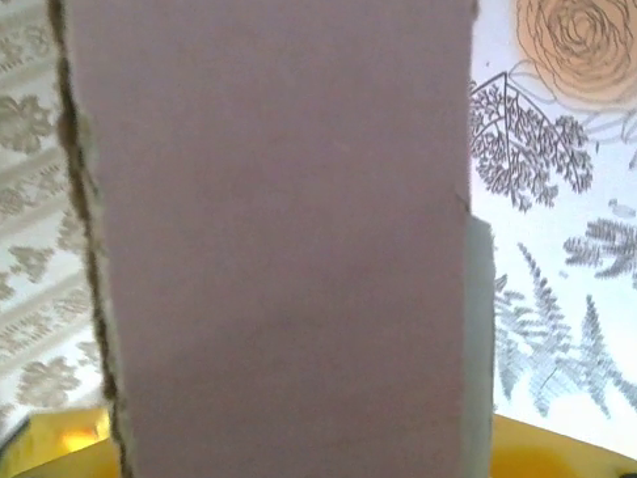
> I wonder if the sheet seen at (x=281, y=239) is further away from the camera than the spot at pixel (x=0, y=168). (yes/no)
No.
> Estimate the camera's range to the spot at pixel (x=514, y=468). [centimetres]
It's 7.2 centimetres away.
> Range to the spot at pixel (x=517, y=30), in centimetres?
13.2 centimetres or so.
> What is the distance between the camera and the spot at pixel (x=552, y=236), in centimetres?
16.4 centimetres or so.
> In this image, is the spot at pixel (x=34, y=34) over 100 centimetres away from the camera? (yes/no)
No.
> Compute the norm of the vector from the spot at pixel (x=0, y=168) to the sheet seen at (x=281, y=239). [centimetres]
Roughly 63.2 centimetres.
